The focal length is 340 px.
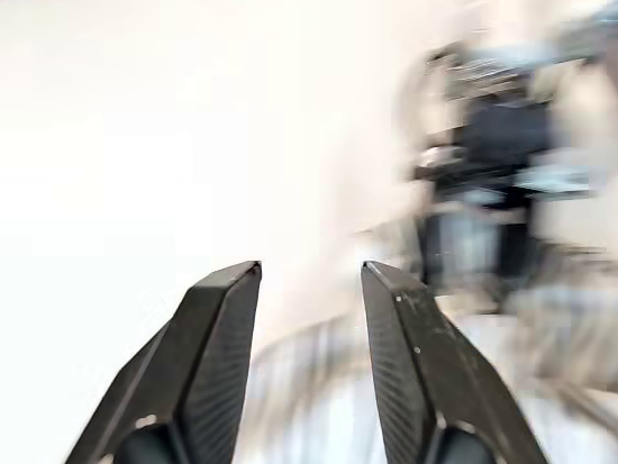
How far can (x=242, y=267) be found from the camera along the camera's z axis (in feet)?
0.293

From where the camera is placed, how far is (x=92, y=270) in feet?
0.797

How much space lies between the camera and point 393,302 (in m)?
0.070

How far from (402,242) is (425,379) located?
173 mm

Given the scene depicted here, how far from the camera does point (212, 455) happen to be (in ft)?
0.206

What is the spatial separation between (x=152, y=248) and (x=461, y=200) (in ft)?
0.692

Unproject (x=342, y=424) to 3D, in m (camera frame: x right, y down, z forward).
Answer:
(0.016, 0.093, 0.158)

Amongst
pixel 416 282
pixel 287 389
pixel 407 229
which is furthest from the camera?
pixel 407 229

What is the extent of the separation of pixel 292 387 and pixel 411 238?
118mm

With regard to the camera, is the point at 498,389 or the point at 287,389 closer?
the point at 498,389

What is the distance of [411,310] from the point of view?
0.219ft

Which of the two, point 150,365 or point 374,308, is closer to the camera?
point 150,365

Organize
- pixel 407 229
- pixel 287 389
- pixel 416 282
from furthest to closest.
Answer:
1. pixel 407 229
2. pixel 287 389
3. pixel 416 282

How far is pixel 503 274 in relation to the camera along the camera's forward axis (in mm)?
188

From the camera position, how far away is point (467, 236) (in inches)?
7.48

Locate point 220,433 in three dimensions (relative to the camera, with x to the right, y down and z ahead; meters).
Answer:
(-0.018, 0.040, 0.066)

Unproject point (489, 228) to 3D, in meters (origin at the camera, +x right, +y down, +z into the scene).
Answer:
(0.101, -0.002, 0.188)

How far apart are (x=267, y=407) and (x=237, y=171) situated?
19.7 centimetres

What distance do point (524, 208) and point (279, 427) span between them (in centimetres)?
17.3

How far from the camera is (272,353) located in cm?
18.7

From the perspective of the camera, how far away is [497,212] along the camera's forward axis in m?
0.186

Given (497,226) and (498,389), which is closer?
(498,389)

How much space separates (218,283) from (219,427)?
0.030 meters
